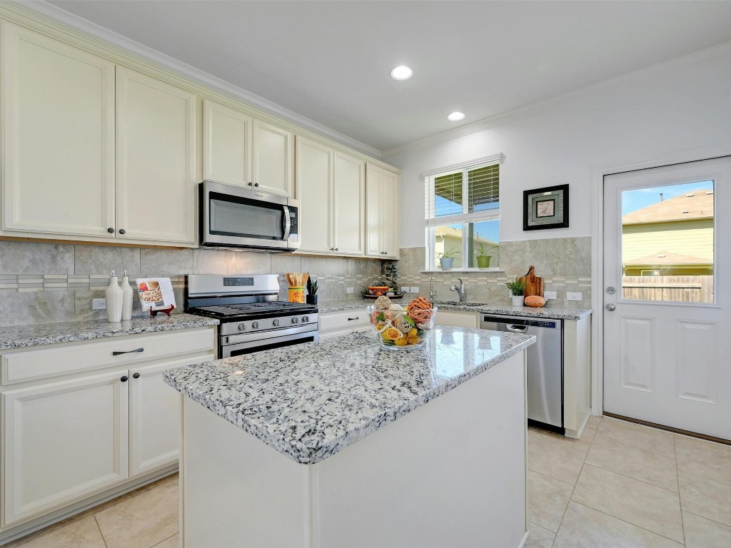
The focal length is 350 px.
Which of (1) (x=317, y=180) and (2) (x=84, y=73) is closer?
(2) (x=84, y=73)

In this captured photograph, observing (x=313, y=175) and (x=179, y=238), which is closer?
(x=179, y=238)

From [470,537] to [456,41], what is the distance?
262 centimetres

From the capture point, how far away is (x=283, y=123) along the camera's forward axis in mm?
2936

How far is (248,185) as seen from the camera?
273 centimetres

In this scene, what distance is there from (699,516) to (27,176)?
146 inches

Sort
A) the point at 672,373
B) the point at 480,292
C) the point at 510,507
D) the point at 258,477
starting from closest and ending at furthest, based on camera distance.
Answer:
the point at 258,477
the point at 510,507
the point at 672,373
the point at 480,292

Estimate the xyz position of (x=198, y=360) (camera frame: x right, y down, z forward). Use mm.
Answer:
(-994, 521, 2164)

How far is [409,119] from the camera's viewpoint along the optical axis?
3416 millimetres

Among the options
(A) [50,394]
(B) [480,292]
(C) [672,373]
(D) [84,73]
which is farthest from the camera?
(B) [480,292]

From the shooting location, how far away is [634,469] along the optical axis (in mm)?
2018

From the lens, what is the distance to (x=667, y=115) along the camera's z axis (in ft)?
8.21

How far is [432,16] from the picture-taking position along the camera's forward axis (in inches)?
81.0

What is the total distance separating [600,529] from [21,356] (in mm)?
2705

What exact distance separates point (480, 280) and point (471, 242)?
1.46 ft

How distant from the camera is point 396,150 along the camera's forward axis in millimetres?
4213

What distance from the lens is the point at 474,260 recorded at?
3648 mm

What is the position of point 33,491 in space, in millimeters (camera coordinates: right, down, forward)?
(-1487, 980, 1666)

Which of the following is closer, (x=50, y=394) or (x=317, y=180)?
(x=50, y=394)

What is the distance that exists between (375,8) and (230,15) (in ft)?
2.78

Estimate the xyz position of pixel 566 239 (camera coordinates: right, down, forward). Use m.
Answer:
(1.74, -0.30, 2.95)

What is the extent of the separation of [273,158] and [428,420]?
101 inches

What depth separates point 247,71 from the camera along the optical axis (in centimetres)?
268
